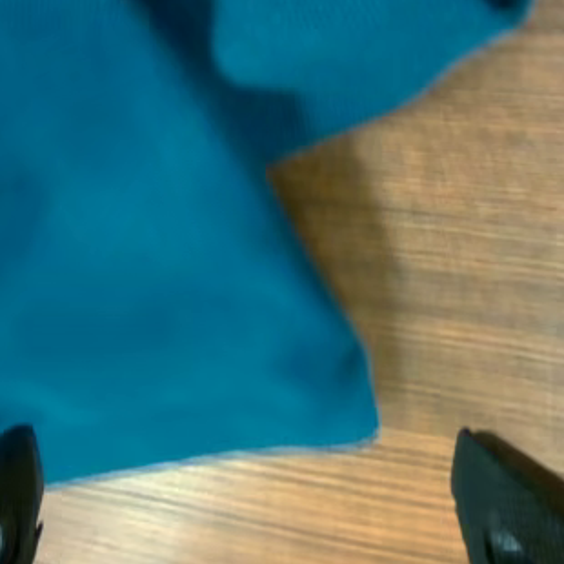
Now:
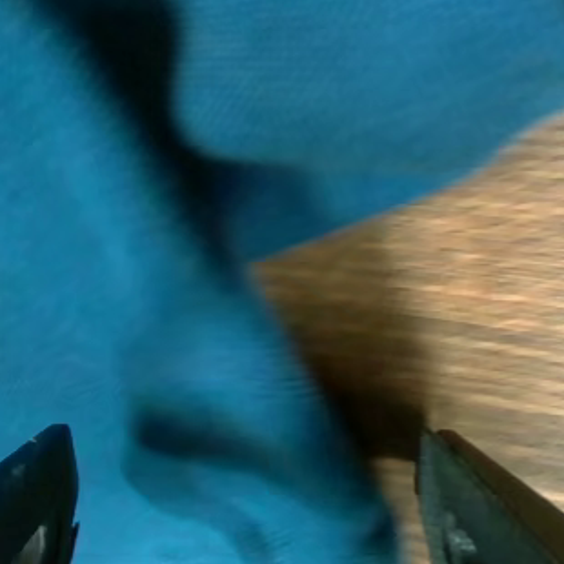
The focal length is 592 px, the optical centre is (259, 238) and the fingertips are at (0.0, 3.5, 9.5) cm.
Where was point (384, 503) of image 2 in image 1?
[355, 336]
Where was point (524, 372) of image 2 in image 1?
[454, 244]
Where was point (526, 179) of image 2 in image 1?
[453, 102]
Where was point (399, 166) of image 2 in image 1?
[368, 89]
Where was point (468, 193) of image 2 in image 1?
[413, 114]
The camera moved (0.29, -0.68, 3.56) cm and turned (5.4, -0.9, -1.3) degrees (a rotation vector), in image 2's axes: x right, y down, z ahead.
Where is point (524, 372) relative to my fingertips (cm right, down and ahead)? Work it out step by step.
Match in image 1: (454, 244)
Lens distortion: small
Without the rotation = (454, 244) rotated by (-5.4, 0.9, 1.3) degrees = (465, 305)
Shift in y = 305 - 372 = -67 px
Pixels from centre = 305 - 238 = 67 px
Depth = (focal length * move down - pixels from centre * move ahead) / shift = (592 * (-0.68) - 67 * 3.56) / (-67) = (-402.56 - 238.52) / (-67) = -641.08 / (-67) = 9.6 cm
Right of the camera = (x - centre x) * depth / focal length = (524 - 259) * 9.6 / 592 = 4.3 cm
Down from the camera = (y - centre y) * depth / focal length = (372 - 238) * 9.6 / 592 = 2.2 cm
From the fingertips = (right, down, depth) - fingertips = (4.3, 2.2, 9.6) - (0.0, 3.5, 9.5) = (4.3, -1.3, 0.1) cm
If I closed now, would that point be between the fingertips? maybe
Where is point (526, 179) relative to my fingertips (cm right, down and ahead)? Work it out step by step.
Match in image 1: (453, 102)
Lens distortion: small
Without the rotation = (453, 102) rotated by (-5.4, 0.9, 1.3) degrees = (462, 164)
Shift in x = 462 - 526 = -64 px
Pixels from centre = 462 - 259 = 203 px
Depth = (focal length * move right - pixels from centre * move ahead) / shift = (592 * 0.29 - 203 * 3.56) / (-64) = (171.68 - 722.68) / (-64) = -551 / (-64) = 8.6 cm
Right of the camera = (x - centre x) * depth / focal length = (526 - 259) * 8.6 / 592 = 3.9 cm
Down from the camera = (y - centre y) * depth / focal length = (179 - 238) * 8.6 / 592 = -0.9 cm
From the fingertips = (right, down, depth) - fingertips = (3.9, -0.9, 8.6) - (0.0, 3.5, 9.5) = (3.9, -4.4, -0.9) cm
If I closed now, would that point be between the fingertips? no
